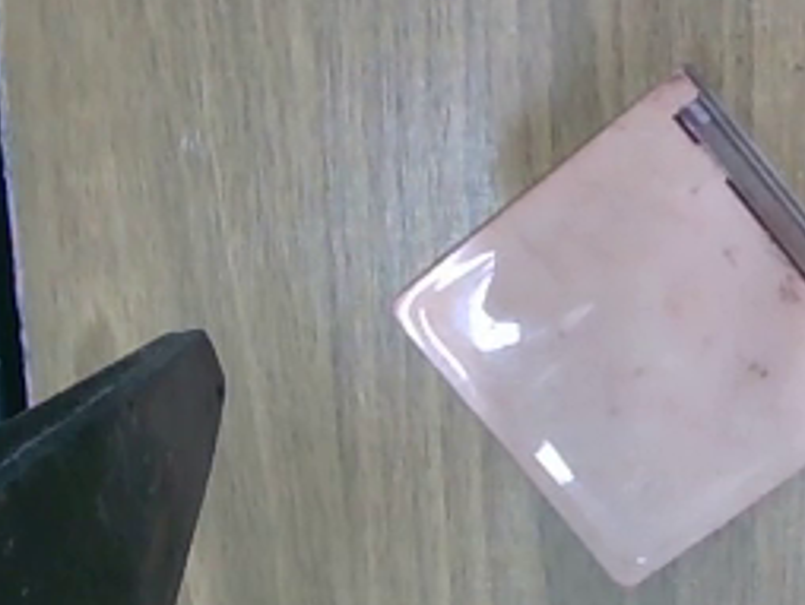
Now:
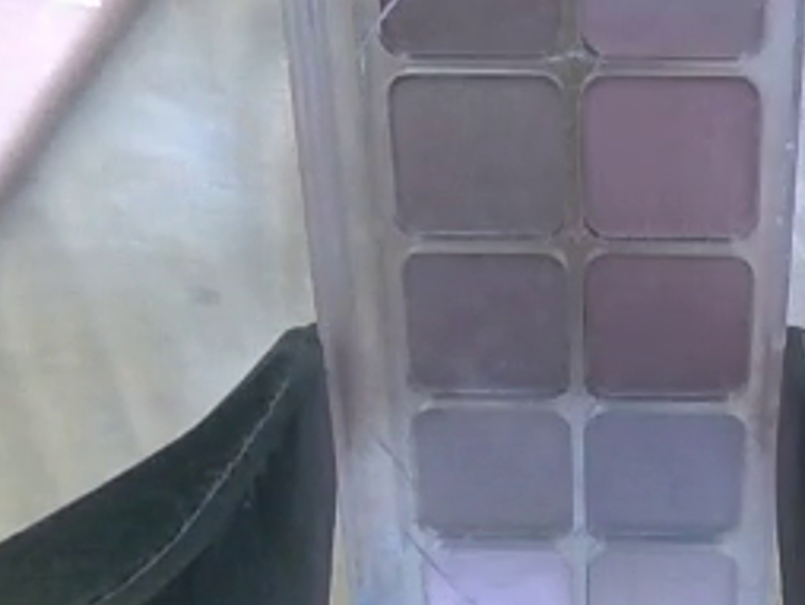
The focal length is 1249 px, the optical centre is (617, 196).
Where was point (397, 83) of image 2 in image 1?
out of view
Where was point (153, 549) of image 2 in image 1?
on the gripper
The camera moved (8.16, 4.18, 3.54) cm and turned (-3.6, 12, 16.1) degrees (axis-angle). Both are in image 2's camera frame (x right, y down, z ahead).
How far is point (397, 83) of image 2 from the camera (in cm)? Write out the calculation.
In image 1: out of view, so can't triangulate
Estimated depth ≈ 12.7 cm
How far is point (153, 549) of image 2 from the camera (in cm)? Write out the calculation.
In image 1: it moves with the camera, so can't triangulate
Estimated depth ≈ 8.5 cm
